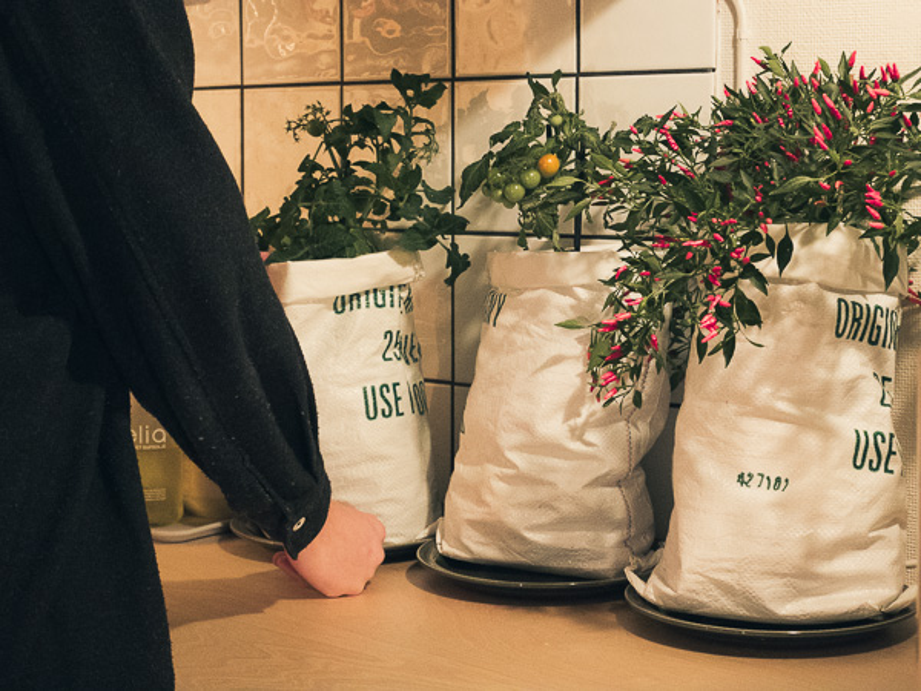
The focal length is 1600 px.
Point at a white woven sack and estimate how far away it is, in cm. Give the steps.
Location: (794, 452)
Edge pixels: (757, 621), (843, 228)
Apparent size = sqrt((843 - 757)**2 + (621 - 228)**2) = 402 px
Real size ~ 31.0 cm
Depth = focal length * real size / apparent size = 1600 * 31.0 / 402 = 123.4 cm
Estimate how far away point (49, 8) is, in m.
0.998
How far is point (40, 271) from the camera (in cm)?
104.7
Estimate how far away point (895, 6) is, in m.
1.348
